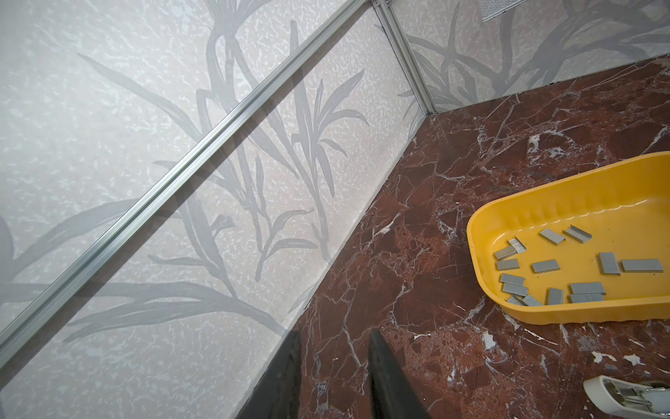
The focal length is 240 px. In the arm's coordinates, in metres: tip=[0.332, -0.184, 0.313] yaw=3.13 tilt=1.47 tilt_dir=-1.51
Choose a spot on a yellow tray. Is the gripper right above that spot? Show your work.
Yellow tray: pixel (612, 201)
Spot straight below the gripper: below the image
Offset right in the image ≈ 0.258 m
Offset up in the image ≈ 0.210 m
Image right, in the arm's axes = (cos(yaw), sin(yaw)) = (cos(3.13), sin(3.13)) = (-1.000, 0.012)
Image up, in the arm's axes = (-sin(yaw), cos(yaw)) = (-0.012, -1.000)
Move = offset right × image right + offset up × image up = 0.258 × (-1.000, 0.012) + 0.210 × (-0.012, -1.000) = (-0.261, -0.207) m
Target = tip + move = (0.332, -0.184) + (-0.261, -0.207) = (0.071, -0.391) m
Length of the move = √((-0.261)² + (-0.207)²) = 0.333 m
Lined up (within 0.02 m)? 0.333 ≥ 0.02, so no
